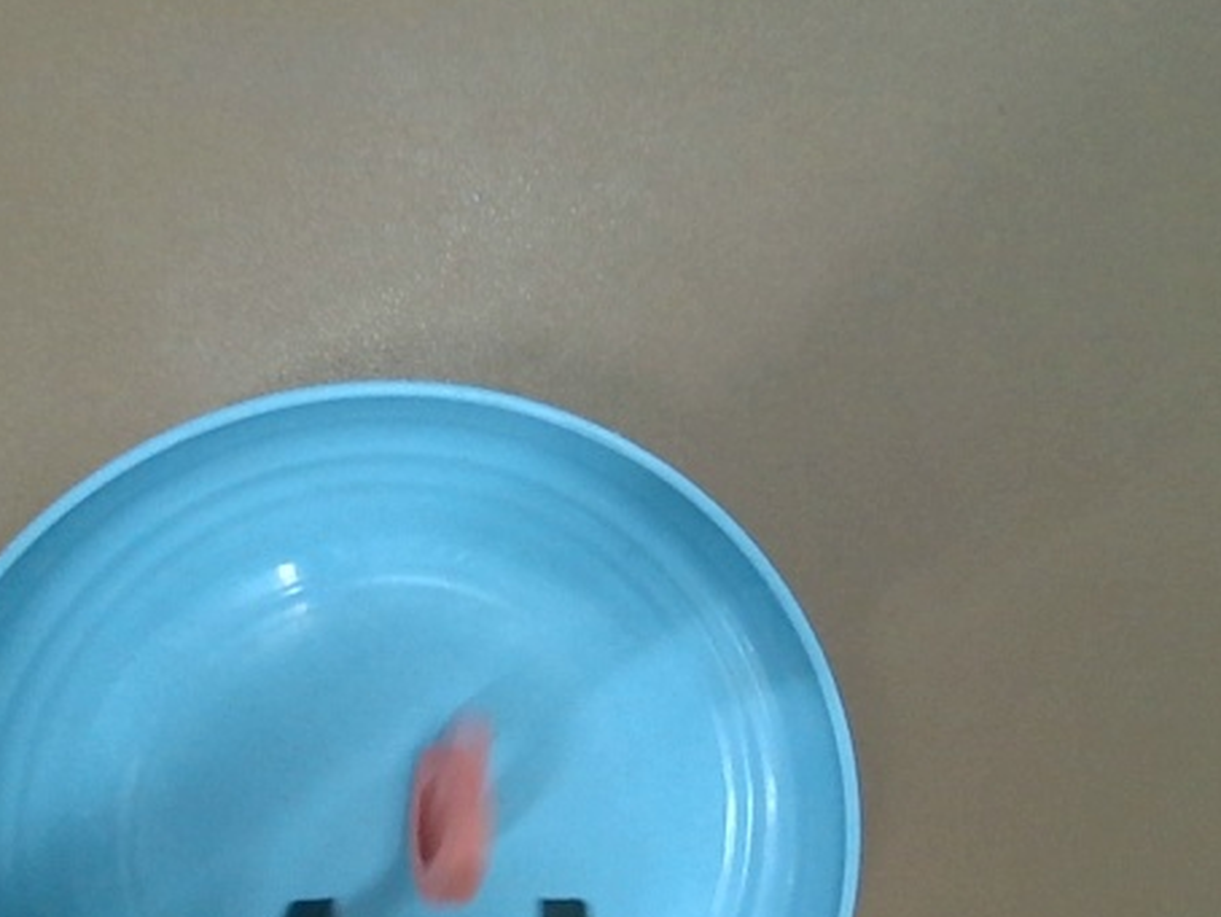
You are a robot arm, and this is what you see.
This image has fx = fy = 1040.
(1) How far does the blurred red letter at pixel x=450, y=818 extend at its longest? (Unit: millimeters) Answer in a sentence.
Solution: The overall length of the blurred red letter at pixel x=450, y=818 works out to 41 mm.
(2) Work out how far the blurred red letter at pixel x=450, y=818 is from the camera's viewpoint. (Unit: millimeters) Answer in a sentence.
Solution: The image puts the blurred red letter at pixel x=450, y=818 at a depth of 229 mm.
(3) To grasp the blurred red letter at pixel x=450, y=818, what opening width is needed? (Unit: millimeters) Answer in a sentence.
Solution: Edge to edge, the blurred red letter at pixel x=450, y=818 spans 18 mm.
